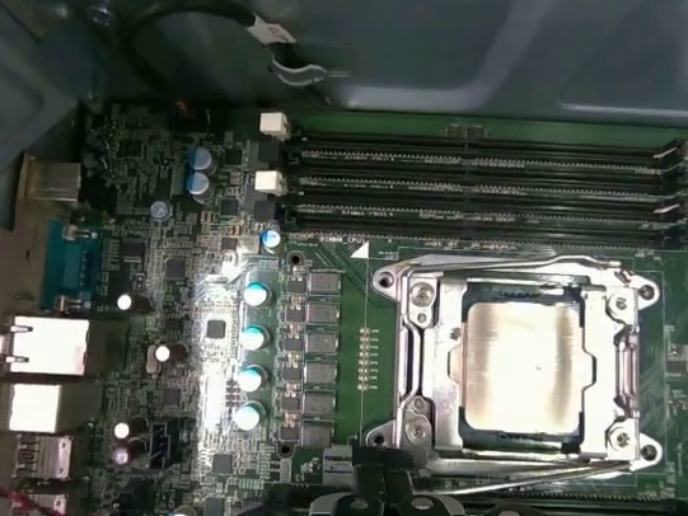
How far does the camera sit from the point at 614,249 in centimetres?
18.2

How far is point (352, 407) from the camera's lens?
6.90 inches

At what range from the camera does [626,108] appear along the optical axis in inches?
7.18

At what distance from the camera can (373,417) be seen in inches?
6.87

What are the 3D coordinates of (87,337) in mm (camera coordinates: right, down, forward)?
(-78, 24, 151)

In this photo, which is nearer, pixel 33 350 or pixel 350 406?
pixel 33 350

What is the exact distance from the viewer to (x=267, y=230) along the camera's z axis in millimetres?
177

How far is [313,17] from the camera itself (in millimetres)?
145

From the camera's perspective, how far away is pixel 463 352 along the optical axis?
0.172 meters

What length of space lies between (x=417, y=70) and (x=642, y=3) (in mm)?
67

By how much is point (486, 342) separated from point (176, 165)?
0.129 metres

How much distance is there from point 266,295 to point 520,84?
0.369 ft

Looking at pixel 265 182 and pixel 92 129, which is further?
pixel 92 129

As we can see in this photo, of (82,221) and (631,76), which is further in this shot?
(82,221)

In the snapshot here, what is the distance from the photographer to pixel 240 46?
0.157 metres

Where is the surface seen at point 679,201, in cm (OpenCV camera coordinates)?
(11.8, -2.0, 17.4)

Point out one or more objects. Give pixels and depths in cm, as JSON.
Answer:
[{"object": "cpu", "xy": [524, 359], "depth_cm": 17.0}]

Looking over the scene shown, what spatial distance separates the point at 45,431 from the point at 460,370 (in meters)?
0.132
